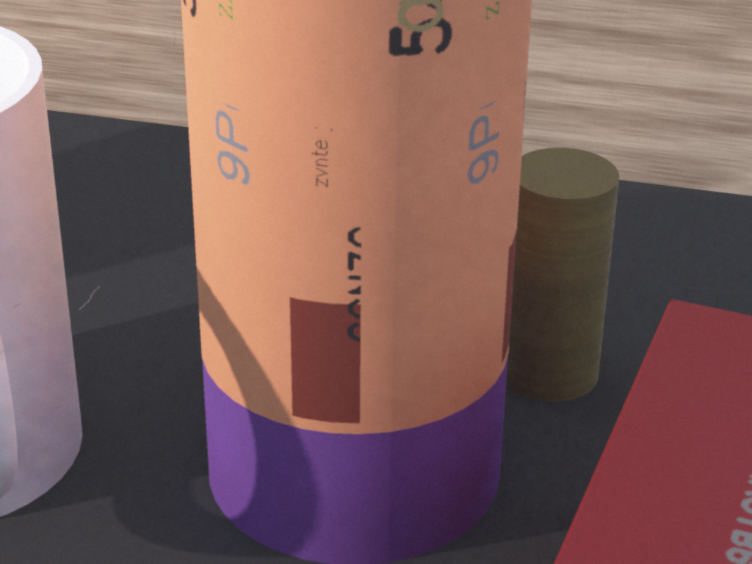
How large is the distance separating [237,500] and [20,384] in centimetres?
6.0

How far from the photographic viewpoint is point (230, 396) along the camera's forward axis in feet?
1.236

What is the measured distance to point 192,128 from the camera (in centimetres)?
35.3

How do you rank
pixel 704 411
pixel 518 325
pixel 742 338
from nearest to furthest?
pixel 704 411 < pixel 742 338 < pixel 518 325

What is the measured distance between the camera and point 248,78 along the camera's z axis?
0.325 metres

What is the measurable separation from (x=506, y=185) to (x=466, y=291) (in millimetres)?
25

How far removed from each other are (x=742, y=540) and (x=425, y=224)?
9.3 cm

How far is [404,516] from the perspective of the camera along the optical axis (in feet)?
1.252

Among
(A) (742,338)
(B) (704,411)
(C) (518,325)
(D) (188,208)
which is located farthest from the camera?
(D) (188,208)

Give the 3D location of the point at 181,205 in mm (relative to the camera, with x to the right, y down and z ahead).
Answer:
(-65, -25, 534)

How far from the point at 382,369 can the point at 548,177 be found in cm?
8.9

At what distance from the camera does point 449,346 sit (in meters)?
0.361

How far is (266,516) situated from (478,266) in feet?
0.275

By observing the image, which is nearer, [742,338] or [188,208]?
[742,338]

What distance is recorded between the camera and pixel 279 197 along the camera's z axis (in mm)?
336

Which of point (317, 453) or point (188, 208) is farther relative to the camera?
point (188, 208)

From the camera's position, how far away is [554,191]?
41.3 cm

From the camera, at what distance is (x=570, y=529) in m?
0.302

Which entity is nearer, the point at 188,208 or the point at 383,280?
the point at 383,280

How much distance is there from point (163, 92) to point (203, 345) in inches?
19.70

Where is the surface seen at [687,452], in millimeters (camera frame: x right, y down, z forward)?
(62, 34, 321)

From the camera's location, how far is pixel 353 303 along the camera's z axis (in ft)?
1.137

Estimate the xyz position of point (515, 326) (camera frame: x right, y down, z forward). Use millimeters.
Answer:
(38, 12, 437)
